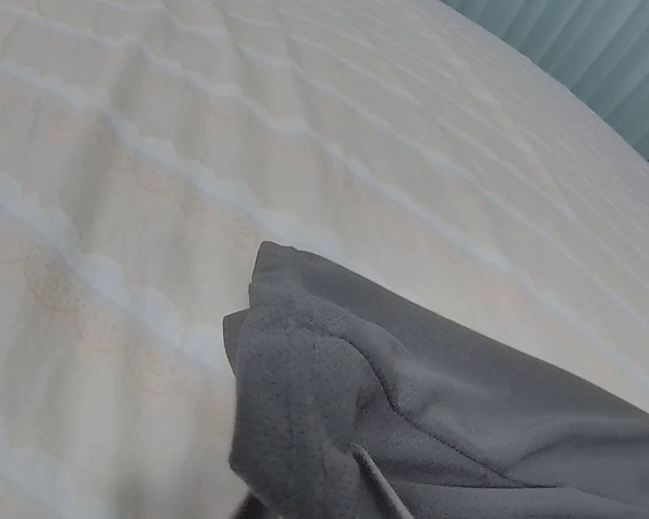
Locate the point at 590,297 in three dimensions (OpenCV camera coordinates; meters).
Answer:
(0.237, 0.032, 0.258)

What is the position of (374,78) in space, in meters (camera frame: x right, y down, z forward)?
(0.051, -0.182, 0.321)

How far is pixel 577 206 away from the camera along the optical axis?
0.355 metres

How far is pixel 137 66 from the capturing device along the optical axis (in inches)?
8.26

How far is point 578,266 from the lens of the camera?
278 millimetres

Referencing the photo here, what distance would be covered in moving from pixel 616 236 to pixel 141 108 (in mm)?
533

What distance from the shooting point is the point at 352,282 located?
154 millimetres

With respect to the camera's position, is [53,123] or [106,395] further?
[53,123]

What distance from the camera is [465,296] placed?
0.198m

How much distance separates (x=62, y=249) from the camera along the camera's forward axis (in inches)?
4.91

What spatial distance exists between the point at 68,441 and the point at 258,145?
0.592ft

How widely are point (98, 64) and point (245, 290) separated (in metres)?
0.208

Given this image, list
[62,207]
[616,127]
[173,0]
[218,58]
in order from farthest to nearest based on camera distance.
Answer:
[616,127]
[173,0]
[218,58]
[62,207]

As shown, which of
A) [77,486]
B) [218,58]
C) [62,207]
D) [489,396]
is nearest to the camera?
[77,486]

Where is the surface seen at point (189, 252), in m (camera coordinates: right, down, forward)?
(-0.061, -0.003, 0.149)

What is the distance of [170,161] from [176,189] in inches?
0.83

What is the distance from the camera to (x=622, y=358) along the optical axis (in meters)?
0.234

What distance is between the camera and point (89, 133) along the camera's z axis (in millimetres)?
163

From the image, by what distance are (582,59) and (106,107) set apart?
1.658 m

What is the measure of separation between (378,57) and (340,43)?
0.048 m

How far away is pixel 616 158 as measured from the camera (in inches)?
25.87

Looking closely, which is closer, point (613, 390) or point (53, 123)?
point (53, 123)
